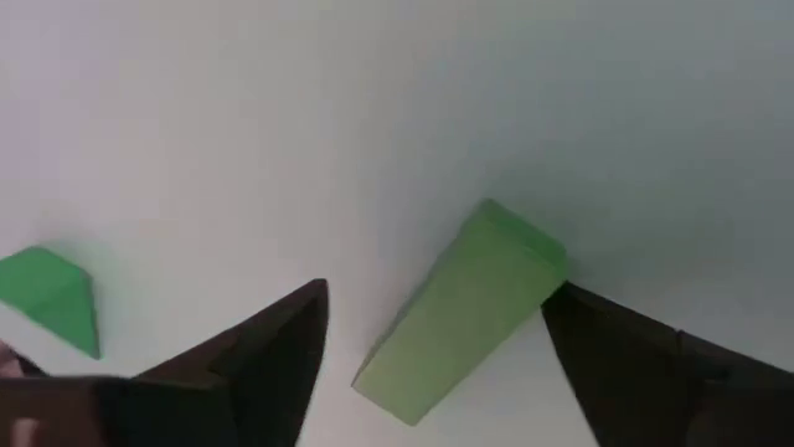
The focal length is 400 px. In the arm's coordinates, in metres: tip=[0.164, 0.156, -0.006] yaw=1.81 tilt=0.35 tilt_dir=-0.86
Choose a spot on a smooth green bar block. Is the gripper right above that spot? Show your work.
Smooth green bar block: at (462, 312)
Spot straight below the gripper: (438, 295)
Offset right in the picture ≈ 0.008 m
Offset up in the picture ≈ 0.004 m
Picture right, in the arm's axes = (cos(yaw), sin(yaw)) = (cos(1.81), sin(1.81)) = (-0.237, 0.972)
Picture up, in the arm's axes = (-sin(yaw), cos(yaw)) = (-0.972, -0.237)
Move = offset right × picture right + offset up × picture up = 0.008 × (-0.237, 0.972) + 0.004 × (-0.972, -0.237) = (-0.006, 0.007) m
New position = tip + move = (0.164, 0.156) + (-0.006, 0.007) = (0.158, 0.163) m
Distance to move = √((-0.006)² + 0.007²) = 0.009 m
Lined up (within 0.02 m)? 0.009 < 0.02, so yes
